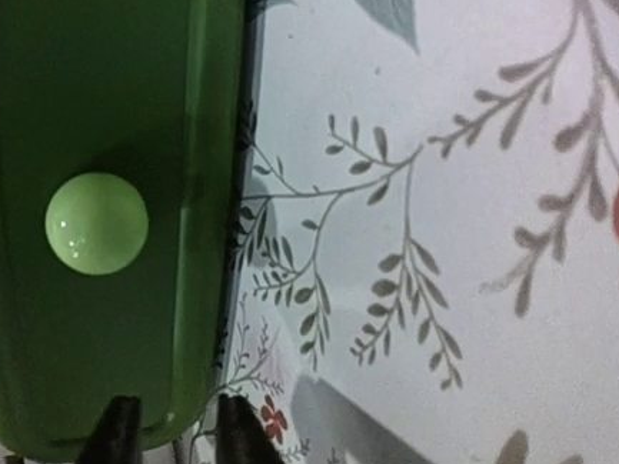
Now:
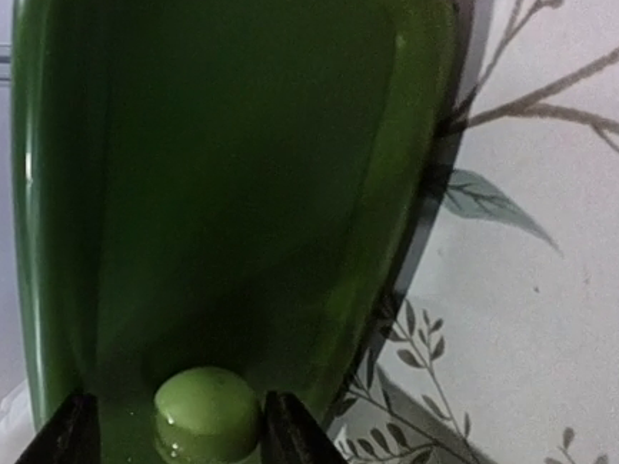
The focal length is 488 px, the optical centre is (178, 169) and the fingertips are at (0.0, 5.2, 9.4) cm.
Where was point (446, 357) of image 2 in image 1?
[259, 123]
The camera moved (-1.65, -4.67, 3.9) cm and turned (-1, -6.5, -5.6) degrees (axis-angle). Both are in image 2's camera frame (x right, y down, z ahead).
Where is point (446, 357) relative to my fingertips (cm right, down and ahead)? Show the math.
Match in image 1: (259, 123)
Lens distortion: too large to triangulate
Estimated depth ≈ 7.9 cm
Right of the camera ≈ 5.1 cm
Down from the camera ≈ 3.6 cm
From the fingertips = (right, down, depth) − fingertips = (5.1, 3.6, 7.9) − (0.0, 5.2, 9.4) = (5.1, -1.6, -1.5) cm
Would closing now pinch that exact spot? no
